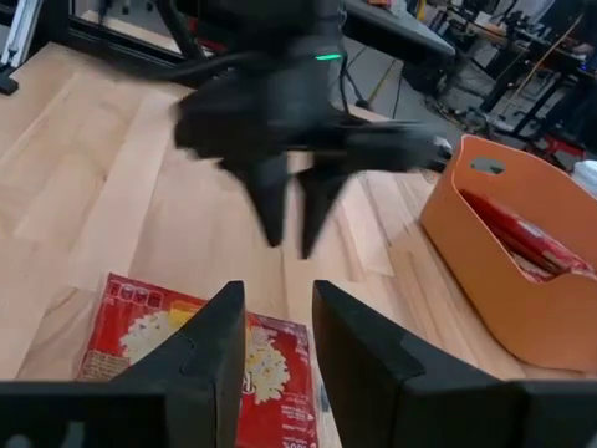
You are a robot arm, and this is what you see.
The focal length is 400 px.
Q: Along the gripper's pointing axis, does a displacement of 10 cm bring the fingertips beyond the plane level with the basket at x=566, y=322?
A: No.
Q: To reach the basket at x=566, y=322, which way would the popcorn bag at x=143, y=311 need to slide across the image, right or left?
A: Right.
